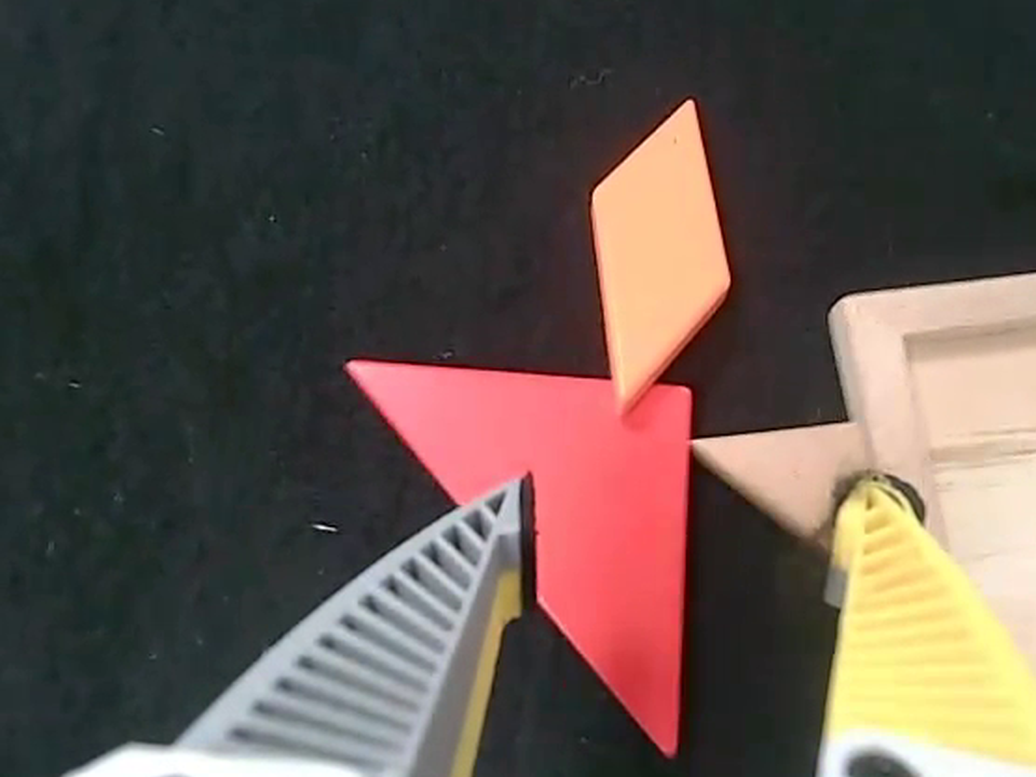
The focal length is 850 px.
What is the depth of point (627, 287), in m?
0.173
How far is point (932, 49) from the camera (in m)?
0.198
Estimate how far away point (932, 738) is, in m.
0.082
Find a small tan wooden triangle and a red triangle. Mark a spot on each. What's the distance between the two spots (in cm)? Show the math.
Small tan wooden triangle: at (785, 470), depth ≈ 16.8 cm
Red triangle: at (610, 470), depth ≈ 16.7 cm
Difference in the image plane ≈ 3.5 cm
Depth difference = 16.8 - 16.7 = 0.1 cm
Distance = sqrt(difference in the image plane^2 + depth difference^2) = sqrt(3.5^2 + 0.1^2) = 3.5 cm
